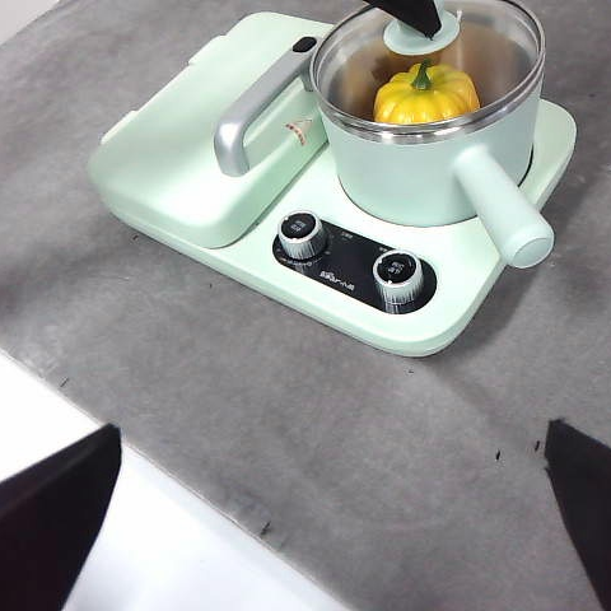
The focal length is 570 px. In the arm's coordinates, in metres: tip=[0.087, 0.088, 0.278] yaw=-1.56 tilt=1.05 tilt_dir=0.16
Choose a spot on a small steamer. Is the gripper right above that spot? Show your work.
Small steamer: pixel (424, 178)
Where the gripper would land: below the image
Offset right in the image ≈ 0.025 m
Offset up in the image ≈ 0.251 m
Image right, in the arm's axes = (cos(yaw), sin(yaw)) = (cos(-1.56), sin(-1.56)) = (0.011, -1.000)
Image up, in the arm's axes = (-sin(yaw), cos(yaw)) = (1.000, 0.011)
Move = offset right * image right + offset up * image up = 0.025 * (0.011, -1.000) + 0.251 * (1.000, 0.011) = (0.251, -0.022) m
Goal = tip + move = (0.087, 0.088) + (0.251, -0.022) = (0.338, 0.066) m
Distance to move = sqrt(0.251^2 + (-0.022)^2) = 0.252 m
Lined up (within 0.02 m)? 0.252 >= 0.02, so no
